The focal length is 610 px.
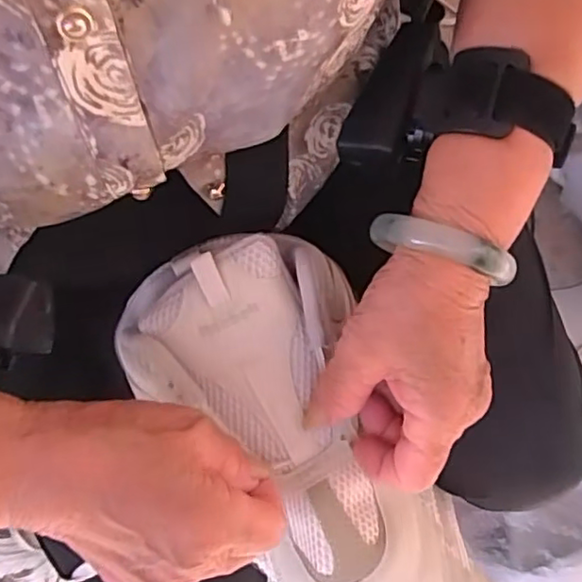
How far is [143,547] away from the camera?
9.16 inches

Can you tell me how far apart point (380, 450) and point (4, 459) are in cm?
15.9

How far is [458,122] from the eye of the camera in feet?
0.832

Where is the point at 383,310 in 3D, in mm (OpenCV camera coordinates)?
(40, 9, 255)

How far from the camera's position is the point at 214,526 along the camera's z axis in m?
0.235

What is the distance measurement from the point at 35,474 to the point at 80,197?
102 millimetres

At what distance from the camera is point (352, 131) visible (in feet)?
0.950

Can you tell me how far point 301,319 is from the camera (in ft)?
0.971

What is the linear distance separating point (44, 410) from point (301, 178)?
17.0cm

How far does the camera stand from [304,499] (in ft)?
0.979

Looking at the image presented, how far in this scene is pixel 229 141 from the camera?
250mm

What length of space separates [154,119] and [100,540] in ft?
0.512

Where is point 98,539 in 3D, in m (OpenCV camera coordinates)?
(-0.071, 0.094, 0.235)

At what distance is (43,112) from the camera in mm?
200

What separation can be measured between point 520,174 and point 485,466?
0.170 metres

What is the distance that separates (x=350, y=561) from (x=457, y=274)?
5.70 inches

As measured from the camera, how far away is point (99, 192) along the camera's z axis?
237mm

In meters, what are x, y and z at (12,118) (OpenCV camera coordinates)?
(-0.087, -0.054, 0.203)
